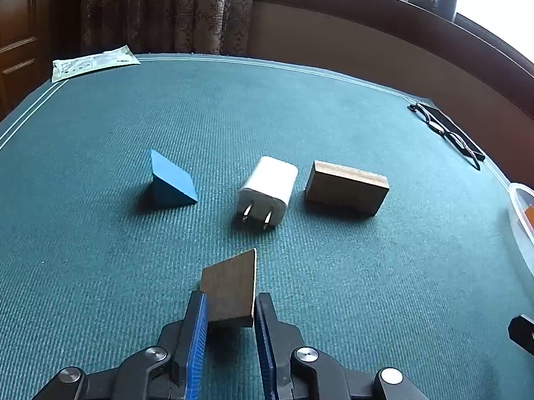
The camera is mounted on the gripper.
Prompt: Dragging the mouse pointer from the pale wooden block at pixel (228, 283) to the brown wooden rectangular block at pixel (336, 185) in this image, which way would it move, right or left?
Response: Right

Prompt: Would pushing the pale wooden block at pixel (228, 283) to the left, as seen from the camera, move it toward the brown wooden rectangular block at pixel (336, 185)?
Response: No

